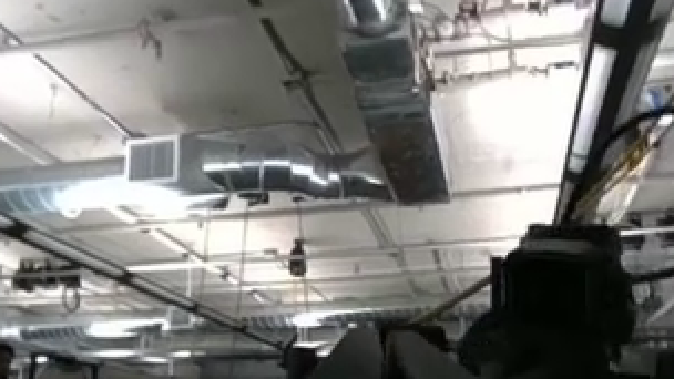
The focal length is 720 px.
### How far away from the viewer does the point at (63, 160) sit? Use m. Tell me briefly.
Roughly 4.50 m.

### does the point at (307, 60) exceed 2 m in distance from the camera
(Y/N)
Y

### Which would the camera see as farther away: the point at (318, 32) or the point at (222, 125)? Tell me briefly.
That's the point at (222, 125).

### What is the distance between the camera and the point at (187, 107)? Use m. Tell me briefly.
4.04 m from the camera.

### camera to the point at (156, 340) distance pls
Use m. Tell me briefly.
Roughly 5.52 m from the viewpoint.

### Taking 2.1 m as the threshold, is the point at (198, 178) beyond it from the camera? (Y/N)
Y

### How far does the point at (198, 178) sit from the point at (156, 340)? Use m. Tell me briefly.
roughly 2.11 m

